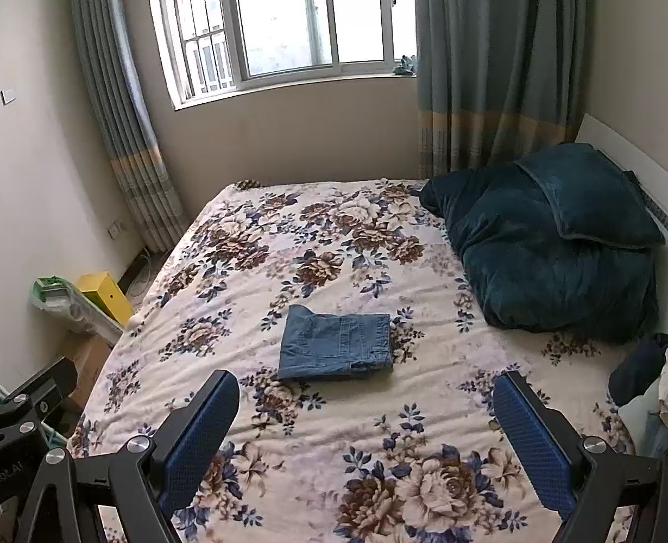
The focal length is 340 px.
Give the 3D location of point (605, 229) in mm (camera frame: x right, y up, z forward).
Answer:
(777, 130, 723)

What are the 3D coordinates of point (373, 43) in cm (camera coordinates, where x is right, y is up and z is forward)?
(18.0, 119.4, 144.3)

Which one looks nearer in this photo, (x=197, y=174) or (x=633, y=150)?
(x=633, y=150)

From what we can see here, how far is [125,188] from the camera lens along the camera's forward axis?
73.90 inches

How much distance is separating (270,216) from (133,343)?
794 mm

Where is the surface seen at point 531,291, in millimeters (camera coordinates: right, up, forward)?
(535, -51, 793)

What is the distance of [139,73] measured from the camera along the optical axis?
4.901 feet

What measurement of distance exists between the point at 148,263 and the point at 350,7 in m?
2.109

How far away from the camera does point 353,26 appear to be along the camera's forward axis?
1.393 meters

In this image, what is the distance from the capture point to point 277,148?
1778 mm

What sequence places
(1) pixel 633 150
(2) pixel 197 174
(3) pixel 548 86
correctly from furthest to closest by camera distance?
(2) pixel 197 174
(3) pixel 548 86
(1) pixel 633 150

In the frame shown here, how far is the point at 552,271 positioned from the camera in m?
0.784

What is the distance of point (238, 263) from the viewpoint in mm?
1240

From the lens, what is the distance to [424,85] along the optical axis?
1350 millimetres

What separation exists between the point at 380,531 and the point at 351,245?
0.945m

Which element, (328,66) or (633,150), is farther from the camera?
(328,66)

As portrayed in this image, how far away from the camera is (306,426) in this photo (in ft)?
2.465

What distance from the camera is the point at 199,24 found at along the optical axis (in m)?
1.476

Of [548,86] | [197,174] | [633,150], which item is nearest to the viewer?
[633,150]

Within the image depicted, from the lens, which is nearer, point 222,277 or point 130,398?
point 130,398

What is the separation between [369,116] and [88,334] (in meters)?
1.878

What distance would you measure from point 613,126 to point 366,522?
66.62 inches

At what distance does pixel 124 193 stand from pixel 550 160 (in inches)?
95.71
